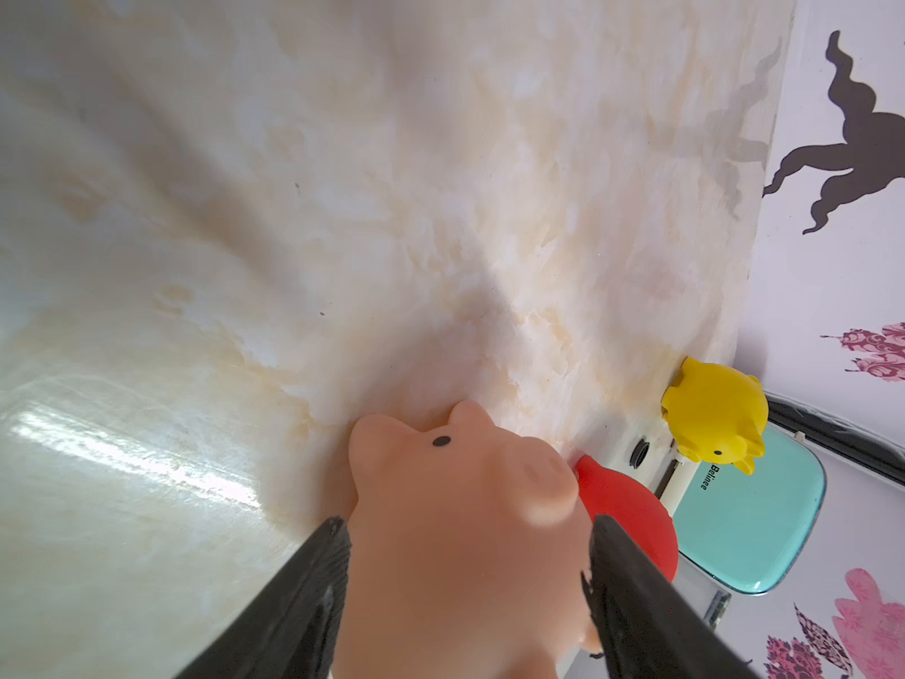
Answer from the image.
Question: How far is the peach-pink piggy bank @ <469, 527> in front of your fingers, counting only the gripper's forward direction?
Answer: 1.7 cm

